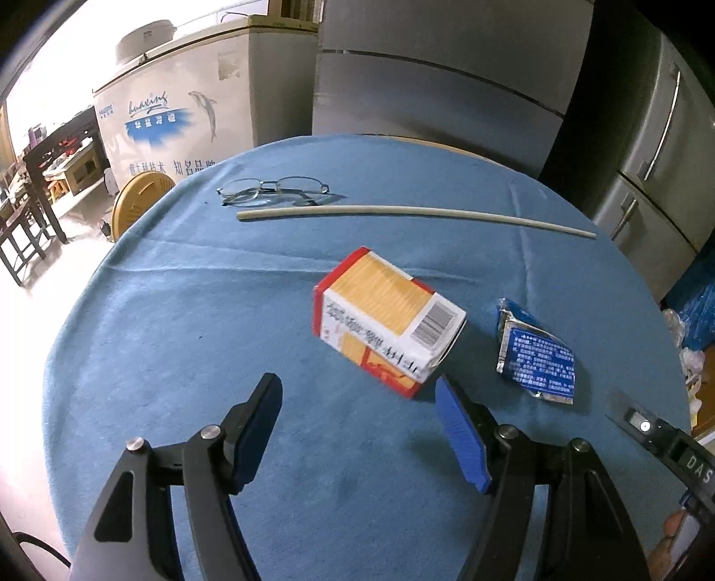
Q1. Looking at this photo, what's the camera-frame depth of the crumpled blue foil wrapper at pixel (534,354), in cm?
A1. 16.6 cm

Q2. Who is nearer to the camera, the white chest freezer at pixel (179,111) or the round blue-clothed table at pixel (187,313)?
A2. the round blue-clothed table

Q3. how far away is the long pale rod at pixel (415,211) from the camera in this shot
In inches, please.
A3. 11.2 in

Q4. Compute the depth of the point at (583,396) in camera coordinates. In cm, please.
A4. 17.0 cm

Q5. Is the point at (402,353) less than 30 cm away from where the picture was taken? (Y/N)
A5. Y

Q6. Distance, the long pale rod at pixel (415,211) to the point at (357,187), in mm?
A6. 78 mm

